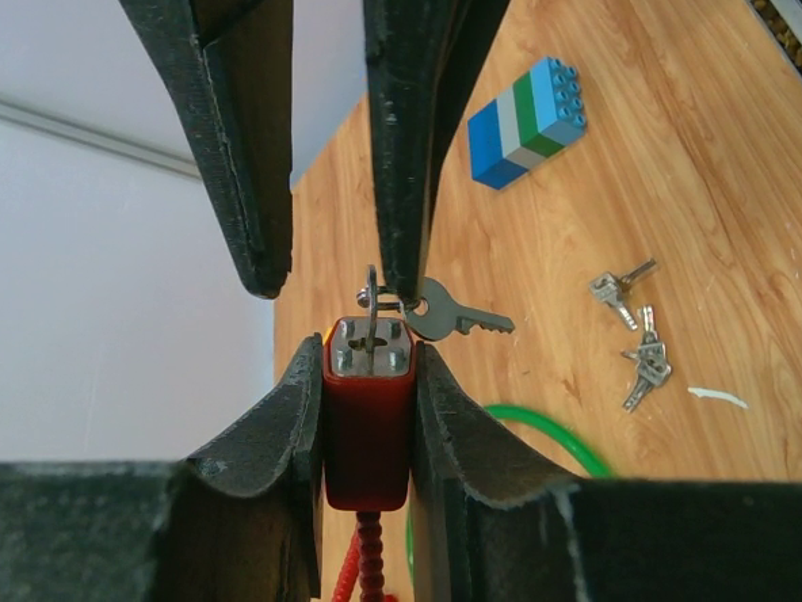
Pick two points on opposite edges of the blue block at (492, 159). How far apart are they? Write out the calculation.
True size ≈ 6.9 cm
Opposite edges: (474, 117), (504, 186)
Size in pixels = √((504 - 474)² + (186 - 117)²) = 75 px
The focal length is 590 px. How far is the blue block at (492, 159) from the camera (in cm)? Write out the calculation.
Distance from the camera = focal length × true size / size in pixels = 590 × 6.9 / 75 = 54.3 cm
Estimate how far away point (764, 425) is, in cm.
30.1
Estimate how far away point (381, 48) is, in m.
0.08
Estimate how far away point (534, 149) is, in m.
0.47
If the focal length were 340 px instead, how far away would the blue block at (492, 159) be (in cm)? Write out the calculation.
Distance from the camera = focal length × true size / size in pixels = 340 × 6.9 / 75 = 31.3 cm
